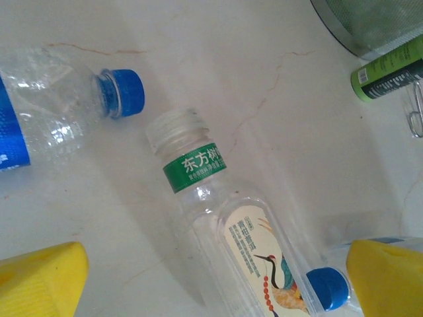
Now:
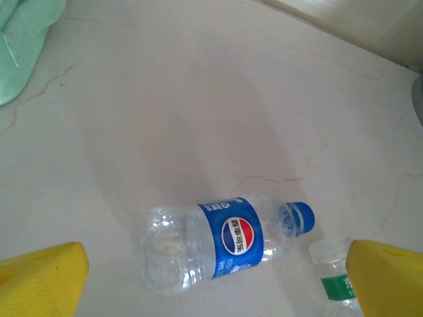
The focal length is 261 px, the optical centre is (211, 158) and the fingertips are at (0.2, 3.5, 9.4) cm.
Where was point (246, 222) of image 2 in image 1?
out of view
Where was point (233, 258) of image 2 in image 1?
out of view
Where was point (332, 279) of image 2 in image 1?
[173, 163]
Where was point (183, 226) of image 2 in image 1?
out of view
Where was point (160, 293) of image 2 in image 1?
out of view
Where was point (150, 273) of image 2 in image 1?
out of view
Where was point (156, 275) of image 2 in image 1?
out of view
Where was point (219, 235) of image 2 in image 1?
out of view
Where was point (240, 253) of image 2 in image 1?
out of view
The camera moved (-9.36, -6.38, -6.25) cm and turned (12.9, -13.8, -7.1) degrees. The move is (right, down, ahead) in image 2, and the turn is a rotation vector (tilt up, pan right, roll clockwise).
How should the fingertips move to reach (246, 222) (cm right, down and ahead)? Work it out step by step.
In image 1: out of view, so can't triangulate
Estimated depth ≈ 19.3 cm
Right of the camera = (x - centre x) · depth / focal length = (246 - 211) · 19.3 / 261 = 2.6 cm
Down from the camera = (y - centre y) · depth / focal length = (222 - 158) · 19.3 / 261 = 4.7 cm
From the fingertips = (right, down, depth) - fingertips = (2.6, 4.7, 19.3) - (0.2, 3.5, 9.4) = (2.4, 1.2, 9.9) cm
Would closing now pinch that exact spot? no
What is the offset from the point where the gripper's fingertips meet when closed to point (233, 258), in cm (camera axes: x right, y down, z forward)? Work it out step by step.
In image 1: out of view, so can't triangulate
Estimated depth ≈ 18.2 cm
Right of the camera = (x - centre x) · depth / focal length = (233 - 211) · 18.2 / 261 = 1.5 cm
Down from the camera = (y - centre y) · depth / focal length = (258 - 158) · 18.2 / 261 = 7.0 cm
From the fingertips = (right, down, depth) - fingertips = (1.5, 7.0, 18.2) - (0.2, 3.5, 9.4) = (1.3, 3.5, 8.8) cm
Would closing now pinch that exact spot? no
